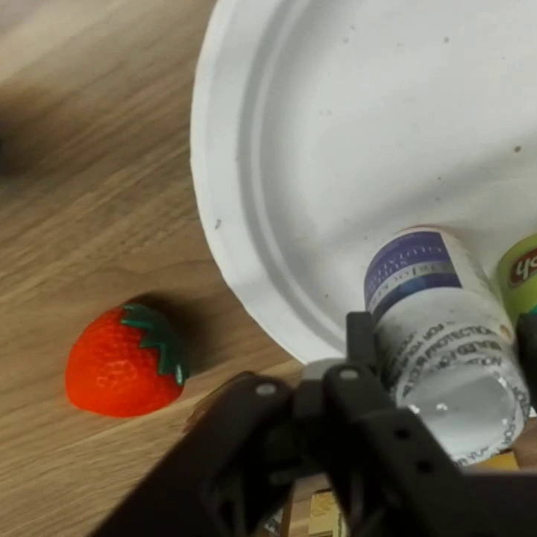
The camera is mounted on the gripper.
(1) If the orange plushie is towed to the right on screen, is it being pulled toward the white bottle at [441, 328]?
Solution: yes
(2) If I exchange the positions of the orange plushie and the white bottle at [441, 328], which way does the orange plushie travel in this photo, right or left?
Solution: right
